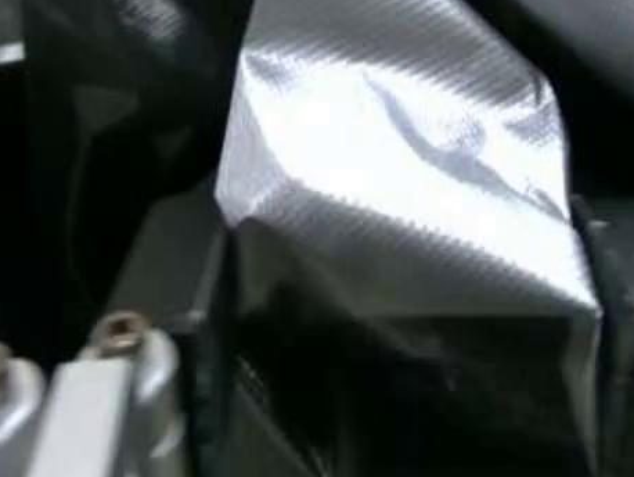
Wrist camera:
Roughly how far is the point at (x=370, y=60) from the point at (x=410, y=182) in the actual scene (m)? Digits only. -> 0.014
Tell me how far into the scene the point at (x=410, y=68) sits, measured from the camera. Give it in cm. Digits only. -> 9.0
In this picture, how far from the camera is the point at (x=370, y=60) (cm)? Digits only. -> 9.0
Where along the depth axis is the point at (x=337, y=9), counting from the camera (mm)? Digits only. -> 90
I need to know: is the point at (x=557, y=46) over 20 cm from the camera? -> no
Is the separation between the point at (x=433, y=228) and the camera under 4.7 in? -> yes
